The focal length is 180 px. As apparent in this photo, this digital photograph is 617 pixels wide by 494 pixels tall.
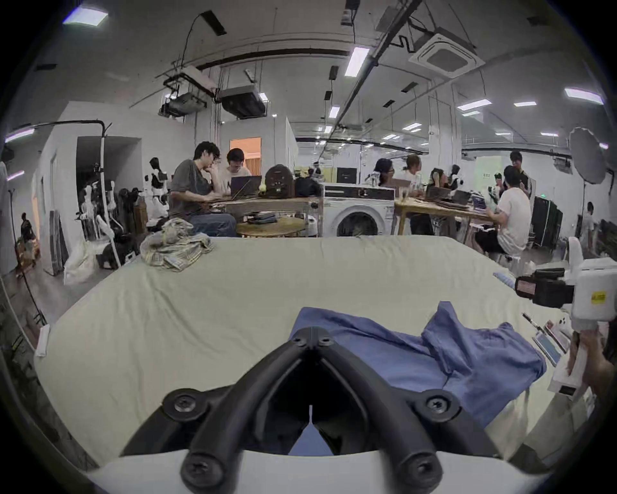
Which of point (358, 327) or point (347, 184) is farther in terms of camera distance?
point (347, 184)

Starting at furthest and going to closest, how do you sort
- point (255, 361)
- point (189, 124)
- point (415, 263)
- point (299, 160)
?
point (299, 160) → point (189, 124) → point (415, 263) → point (255, 361)

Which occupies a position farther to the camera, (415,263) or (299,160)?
(299,160)

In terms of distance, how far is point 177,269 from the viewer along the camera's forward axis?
23.49 inches

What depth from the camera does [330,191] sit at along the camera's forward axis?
4.333 feet

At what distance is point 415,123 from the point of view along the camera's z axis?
5371 mm

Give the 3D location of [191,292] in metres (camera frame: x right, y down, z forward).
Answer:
(-0.362, 0.139, 0.482)

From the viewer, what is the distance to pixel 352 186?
1.309 metres

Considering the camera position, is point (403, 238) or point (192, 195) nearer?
point (403, 238)

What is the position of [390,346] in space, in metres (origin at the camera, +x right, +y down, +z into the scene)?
(0.168, 0.203, 0.316)

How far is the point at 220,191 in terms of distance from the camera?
1505mm

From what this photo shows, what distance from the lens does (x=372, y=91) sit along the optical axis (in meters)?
5.544

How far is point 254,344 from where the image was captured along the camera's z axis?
0.336m

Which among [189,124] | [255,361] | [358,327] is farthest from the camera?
[189,124]

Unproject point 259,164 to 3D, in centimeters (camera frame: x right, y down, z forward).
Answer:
(-166.7, -280.6, 566.0)

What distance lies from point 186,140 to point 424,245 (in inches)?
262.52

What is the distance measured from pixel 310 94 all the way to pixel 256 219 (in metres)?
7.030

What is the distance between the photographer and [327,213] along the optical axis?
137.8 centimetres

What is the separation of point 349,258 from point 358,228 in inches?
30.74

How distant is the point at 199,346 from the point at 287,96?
328.82 inches

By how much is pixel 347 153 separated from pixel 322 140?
1.241 meters

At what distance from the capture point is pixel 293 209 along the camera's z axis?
1.475 meters

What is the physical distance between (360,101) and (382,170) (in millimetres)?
7271
